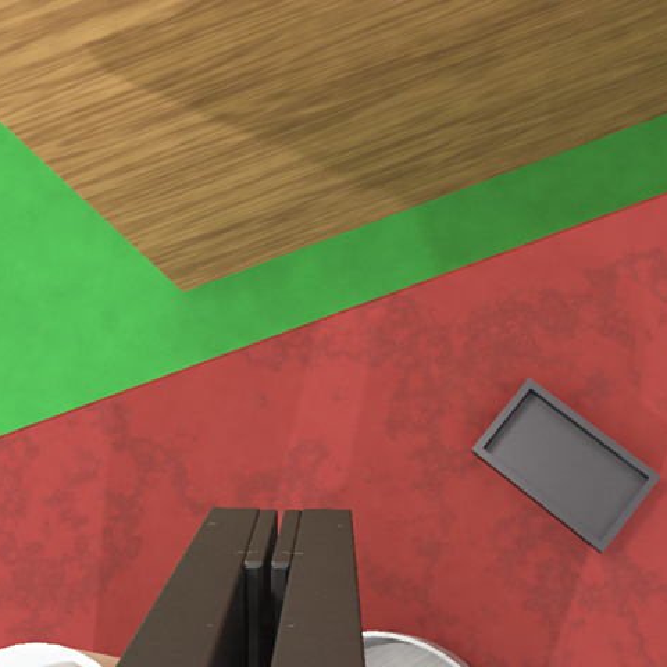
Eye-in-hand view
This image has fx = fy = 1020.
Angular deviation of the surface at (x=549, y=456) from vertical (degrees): 90 deg
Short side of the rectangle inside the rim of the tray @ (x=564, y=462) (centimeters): 3.3 cm
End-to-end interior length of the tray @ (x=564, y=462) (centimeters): 6.1 cm
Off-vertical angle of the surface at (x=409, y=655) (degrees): 90 deg
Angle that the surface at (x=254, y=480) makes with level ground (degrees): 0 deg
